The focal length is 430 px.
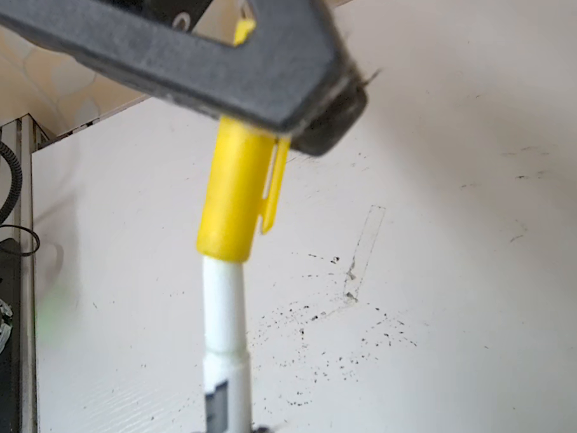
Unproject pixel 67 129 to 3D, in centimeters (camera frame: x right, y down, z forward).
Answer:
(-32.6, -12.0, 58.6)

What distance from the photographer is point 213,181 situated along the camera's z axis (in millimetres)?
80

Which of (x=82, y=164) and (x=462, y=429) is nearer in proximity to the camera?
(x=462, y=429)

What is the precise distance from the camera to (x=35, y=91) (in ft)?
1.748

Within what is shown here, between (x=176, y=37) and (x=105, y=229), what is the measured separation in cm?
38.2

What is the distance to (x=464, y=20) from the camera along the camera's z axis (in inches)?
19.86

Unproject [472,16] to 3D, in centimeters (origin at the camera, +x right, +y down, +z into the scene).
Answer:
(19.7, -20.7, 50.5)

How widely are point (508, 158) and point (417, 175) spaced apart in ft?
0.236

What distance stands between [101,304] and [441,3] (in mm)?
488

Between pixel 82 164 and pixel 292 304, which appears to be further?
pixel 82 164

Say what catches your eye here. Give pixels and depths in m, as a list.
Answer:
- pen [222,318]: 0.087 m
- yellow cap [232,187]: 0.079 m

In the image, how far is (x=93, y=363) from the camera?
13.19 inches

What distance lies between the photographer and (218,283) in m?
0.084

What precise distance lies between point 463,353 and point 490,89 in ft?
0.818

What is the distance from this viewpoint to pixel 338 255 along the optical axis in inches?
14.18

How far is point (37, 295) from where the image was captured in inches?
15.02

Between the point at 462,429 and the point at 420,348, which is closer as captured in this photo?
the point at 462,429

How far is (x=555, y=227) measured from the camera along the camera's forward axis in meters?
0.348
